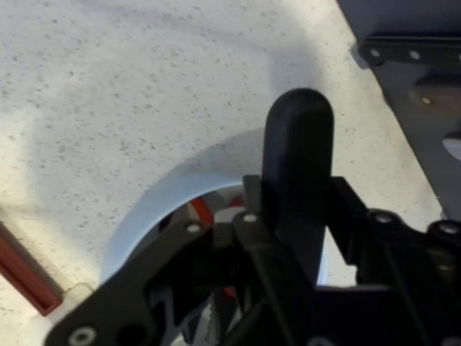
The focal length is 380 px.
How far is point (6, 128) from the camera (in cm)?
23.6
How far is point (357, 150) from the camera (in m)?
0.390
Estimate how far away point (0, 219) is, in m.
0.247
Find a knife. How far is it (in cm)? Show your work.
Pixel: (446, 52)
Edge pixels: (454, 66), (455, 37)
Size in the image = sqrt((455 - 454)^2 + (66 - 37)^2) = 29 px
Real size ≈ 2.2 cm
Depth = focal length * real size / size in the image = 380 * 2.2 / 29 = 28.8 cm
